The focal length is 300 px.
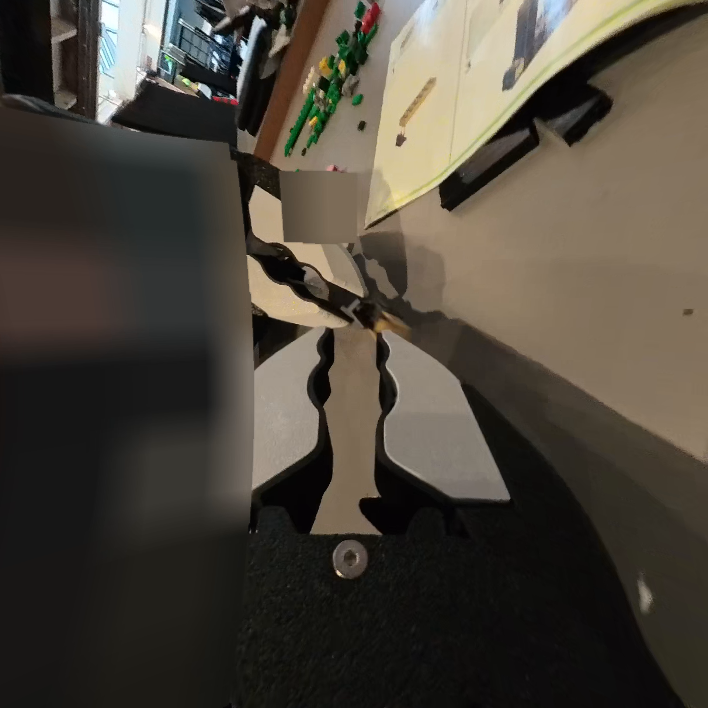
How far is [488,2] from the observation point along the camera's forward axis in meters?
0.17

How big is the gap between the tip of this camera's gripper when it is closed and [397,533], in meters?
0.11

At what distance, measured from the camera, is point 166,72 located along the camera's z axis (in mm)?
4806

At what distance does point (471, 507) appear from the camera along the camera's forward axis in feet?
0.20

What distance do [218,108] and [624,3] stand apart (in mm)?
1421

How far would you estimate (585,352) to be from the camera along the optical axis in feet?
0.35

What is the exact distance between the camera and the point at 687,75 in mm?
97

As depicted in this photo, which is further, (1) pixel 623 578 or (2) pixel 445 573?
(1) pixel 623 578

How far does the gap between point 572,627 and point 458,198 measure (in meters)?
0.17

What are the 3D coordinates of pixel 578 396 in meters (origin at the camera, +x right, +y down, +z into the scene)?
(0.079, 0.015, 0.105)

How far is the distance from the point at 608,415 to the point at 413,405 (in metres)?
0.07

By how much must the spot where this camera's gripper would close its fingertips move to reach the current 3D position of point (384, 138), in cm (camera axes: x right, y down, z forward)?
(2.5, -17.0, 10.4)

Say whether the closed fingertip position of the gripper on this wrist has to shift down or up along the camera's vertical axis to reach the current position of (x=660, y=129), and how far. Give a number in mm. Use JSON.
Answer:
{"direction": "up", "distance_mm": 66}

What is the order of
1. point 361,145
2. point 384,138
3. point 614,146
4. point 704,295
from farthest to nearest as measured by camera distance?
point 361,145 → point 384,138 → point 614,146 → point 704,295

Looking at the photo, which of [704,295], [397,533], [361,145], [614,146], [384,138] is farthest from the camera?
[361,145]

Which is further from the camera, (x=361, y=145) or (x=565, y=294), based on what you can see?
(x=361, y=145)

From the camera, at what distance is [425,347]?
0.17m

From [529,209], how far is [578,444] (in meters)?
0.10

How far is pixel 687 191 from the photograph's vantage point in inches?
3.61

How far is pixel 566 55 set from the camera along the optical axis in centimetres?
11.2

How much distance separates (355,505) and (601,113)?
22.4 centimetres

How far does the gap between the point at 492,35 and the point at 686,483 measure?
22.1 cm

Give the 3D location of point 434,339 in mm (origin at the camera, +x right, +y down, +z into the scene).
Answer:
(44, -8, 164)

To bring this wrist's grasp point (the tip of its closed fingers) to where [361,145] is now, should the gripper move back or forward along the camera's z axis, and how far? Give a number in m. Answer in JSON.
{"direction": "forward", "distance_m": 0.138}

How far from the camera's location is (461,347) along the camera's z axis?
0.15 meters

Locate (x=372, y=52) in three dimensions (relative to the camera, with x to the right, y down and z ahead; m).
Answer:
(0.019, -0.300, 0.296)
